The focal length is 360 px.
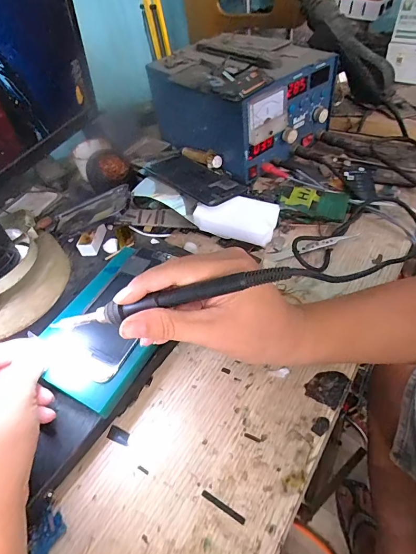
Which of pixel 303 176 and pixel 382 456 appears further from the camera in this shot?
pixel 382 456

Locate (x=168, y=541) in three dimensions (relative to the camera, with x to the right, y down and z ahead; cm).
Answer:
(-2.9, 19.1, 27.1)

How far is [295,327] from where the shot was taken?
285mm

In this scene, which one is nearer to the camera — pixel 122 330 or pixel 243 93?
pixel 122 330

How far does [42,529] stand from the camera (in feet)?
0.921

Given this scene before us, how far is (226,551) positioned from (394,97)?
70.8 centimetres

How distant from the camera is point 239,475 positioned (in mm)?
291

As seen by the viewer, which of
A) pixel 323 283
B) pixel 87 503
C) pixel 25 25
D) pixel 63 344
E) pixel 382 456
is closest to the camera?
pixel 87 503

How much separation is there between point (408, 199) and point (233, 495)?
406mm

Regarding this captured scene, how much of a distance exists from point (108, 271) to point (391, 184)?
1.279ft

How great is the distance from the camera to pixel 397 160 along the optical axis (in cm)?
50.6

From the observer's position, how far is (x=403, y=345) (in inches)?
11.99

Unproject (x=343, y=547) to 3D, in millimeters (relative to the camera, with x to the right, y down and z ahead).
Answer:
(303, 607, 844)

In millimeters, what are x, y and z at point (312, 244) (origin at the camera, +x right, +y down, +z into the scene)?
(122, -38, 417)

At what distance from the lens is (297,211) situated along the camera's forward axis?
447 millimetres

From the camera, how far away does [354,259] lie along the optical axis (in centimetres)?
41.1

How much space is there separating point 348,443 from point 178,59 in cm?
95.4

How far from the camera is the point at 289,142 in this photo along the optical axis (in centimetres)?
50.5

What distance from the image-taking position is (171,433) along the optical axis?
31.8 centimetres

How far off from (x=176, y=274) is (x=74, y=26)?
469 mm

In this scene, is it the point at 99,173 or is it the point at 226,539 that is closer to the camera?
the point at 226,539

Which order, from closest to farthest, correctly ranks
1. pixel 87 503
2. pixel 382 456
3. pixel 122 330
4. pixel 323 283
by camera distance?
pixel 122 330
pixel 87 503
pixel 323 283
pixel 382 456

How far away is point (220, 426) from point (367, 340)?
14.4 centimetres
